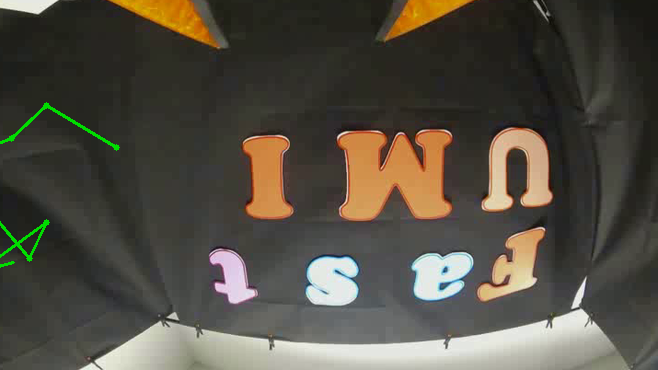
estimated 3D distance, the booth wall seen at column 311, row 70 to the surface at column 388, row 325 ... 122.2 centimetres.
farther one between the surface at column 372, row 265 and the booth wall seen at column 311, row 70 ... The surface at column 372, row 265.
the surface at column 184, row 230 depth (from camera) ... 108.8 centimetres.
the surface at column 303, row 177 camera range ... 100.8 centimetres.
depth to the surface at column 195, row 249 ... 113.4 centimetres.
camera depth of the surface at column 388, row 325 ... 115.8 centimetres.
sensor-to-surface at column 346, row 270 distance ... 108.9 centimetres.
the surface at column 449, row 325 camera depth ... 113.5 centimetres.
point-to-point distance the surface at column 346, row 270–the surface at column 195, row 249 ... 62.8 centimetres.
